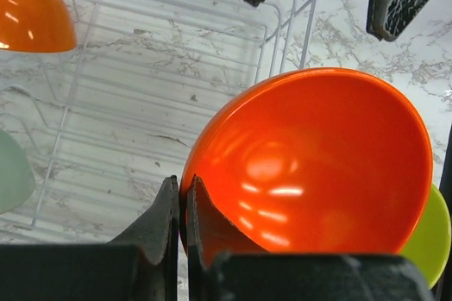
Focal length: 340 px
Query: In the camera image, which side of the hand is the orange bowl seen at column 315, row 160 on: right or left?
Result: right
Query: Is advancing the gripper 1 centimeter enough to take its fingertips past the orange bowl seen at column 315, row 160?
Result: No.
